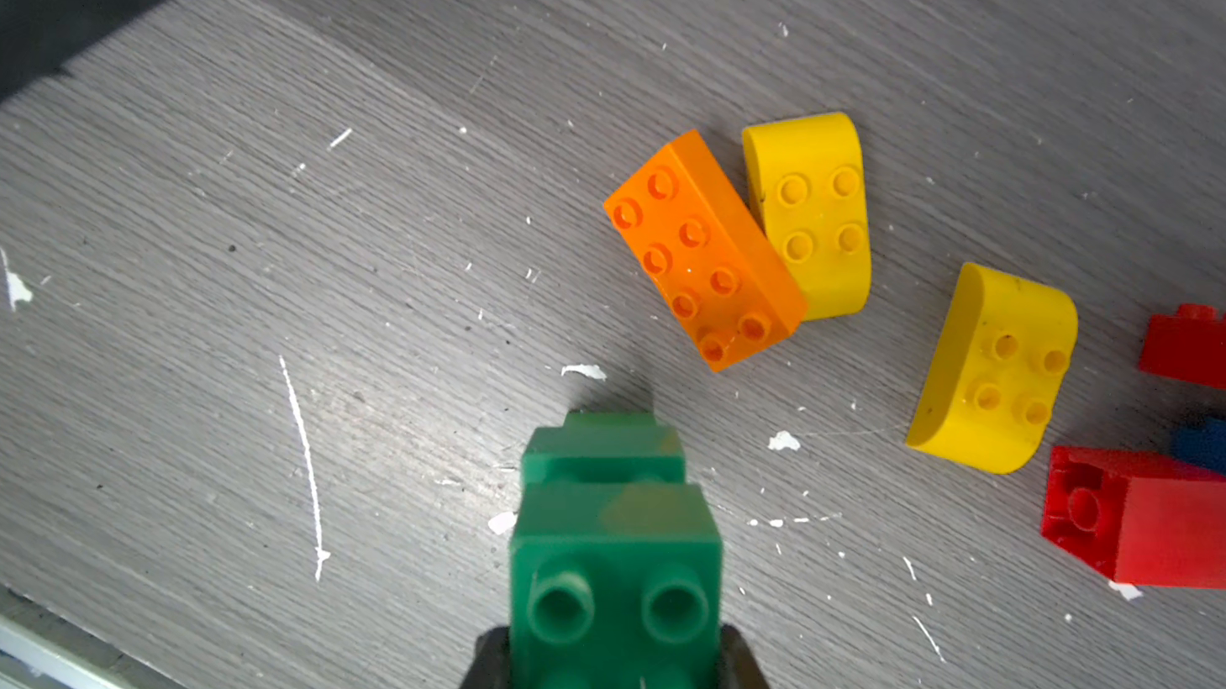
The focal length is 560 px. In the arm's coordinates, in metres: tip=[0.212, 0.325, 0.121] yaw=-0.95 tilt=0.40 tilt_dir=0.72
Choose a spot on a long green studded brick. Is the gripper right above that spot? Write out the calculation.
Long green studded brick: at (617, 545)
Where the gripper would land: (622, 654)
Gap right in the image ≈ 0.000 m
Gap up in the image ≈ 0.024 m
Image right, in the arm's axes = (cos(yaw), sin(yaw)) = (cos(-0.95), sin(-0.95)) = (0.582, -0.813)
Image up, in the arm's axes = (-sin(yaw), cos(yaw)) = (0.813, 0.582)
Move = gap right × image right + gap up × image up = 0.000 × (0.582, -0.813) + 0.024 × (0.813, 0.582) = (0.020, 0.014) m
Goal = tip + move = (0.212, 0.325) + (0.020, 0.014) = (0.232, 0.339) m
Distance to move = √(0.020² + 0.014²) = 0.024 m
Lined up (within 0.02 m)? 0.024 ≥ 0.02, so no
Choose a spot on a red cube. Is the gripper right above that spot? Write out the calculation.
Red cube: at (1149, 518)
Where the gripper would land: (622, 654)
Gap right in the image ≈ 0.157 m
Gap up in the image ≈ -0.006 m, ignoring height (the point only appears above the landing spot because of the viewpoint)
Image right, in the arm's axes = (cos(yaw), sin(yaw)) = (cos(-0.95), sin(-0.95)) = (0.582, -0.813)
Image up, in the arm's axes = (-sin(yaw), cos(yaw)) = (0.813, 0.582)
Move = gap right × image right + gap up × image up = 0.157 × (0.582, -0.813) + (-0.006) × (0.813, 0.582) = (0.086, -0.131) m
Goal = tip + move = (0.212, 0.325) + (0.086, -0.131) = (0.298, 0.194) m
Distance to move = √(0.086² + (-0.131)²) = 0.157 m
Lined up (within 0.02 m)? 0.157 ≥ 0.02, so no
